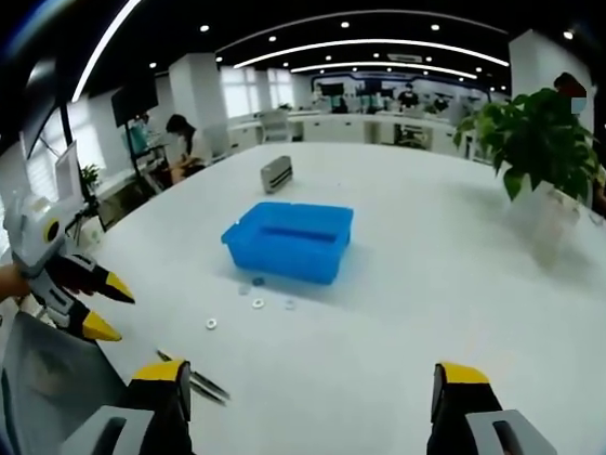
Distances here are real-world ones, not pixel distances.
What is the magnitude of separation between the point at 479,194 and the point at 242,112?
5.724 m

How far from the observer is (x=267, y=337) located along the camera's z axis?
0.226 metres

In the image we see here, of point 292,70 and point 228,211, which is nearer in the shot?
point 228,211

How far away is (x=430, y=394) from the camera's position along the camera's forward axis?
0.143 meters

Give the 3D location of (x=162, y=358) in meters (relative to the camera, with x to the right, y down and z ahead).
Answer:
(-0.170, 0.148, 0.202)

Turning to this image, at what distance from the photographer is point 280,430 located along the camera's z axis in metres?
0.137

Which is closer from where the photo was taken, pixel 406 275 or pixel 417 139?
pixel 406 275

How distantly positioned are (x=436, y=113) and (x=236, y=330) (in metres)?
5.242

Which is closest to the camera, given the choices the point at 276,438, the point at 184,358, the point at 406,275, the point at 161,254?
the point at 276,438

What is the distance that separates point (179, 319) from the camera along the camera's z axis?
255 millimetres

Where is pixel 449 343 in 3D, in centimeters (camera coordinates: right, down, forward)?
(15.8, 12.0, 18.5)

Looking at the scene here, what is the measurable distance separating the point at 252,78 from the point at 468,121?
617.5 cm

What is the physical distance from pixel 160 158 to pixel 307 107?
457.5 cm

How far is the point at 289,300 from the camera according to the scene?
0.885 feet

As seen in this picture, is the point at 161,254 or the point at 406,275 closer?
the point at 406,275

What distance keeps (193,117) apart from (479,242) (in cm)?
443.2

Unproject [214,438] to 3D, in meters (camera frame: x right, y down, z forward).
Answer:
(-0.082, 0.183, 0.127)

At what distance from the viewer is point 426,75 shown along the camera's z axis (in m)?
3.561

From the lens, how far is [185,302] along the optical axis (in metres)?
0.280

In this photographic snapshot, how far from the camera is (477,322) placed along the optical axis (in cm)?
19.7

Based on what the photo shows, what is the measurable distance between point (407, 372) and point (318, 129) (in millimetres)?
2860

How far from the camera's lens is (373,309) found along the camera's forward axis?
0.797 ft

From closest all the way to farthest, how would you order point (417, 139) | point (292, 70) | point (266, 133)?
point (266, 133)
point (417, 139)
point (292, 70)
